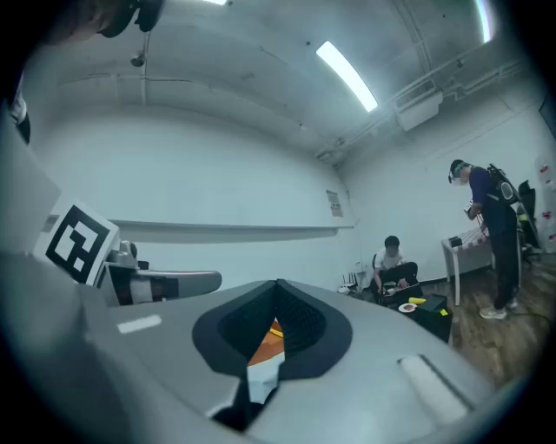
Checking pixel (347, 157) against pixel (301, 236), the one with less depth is pixel (301, 236).
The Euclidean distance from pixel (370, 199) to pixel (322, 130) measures 167 cm.
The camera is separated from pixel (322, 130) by 210 cm.
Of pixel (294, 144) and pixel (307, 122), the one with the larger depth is pixel (294, 144).
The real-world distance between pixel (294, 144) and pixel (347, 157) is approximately 137 cm.
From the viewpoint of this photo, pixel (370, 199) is 240 cm away.
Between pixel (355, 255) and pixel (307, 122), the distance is 268 cm.
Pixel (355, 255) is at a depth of 241 cm.
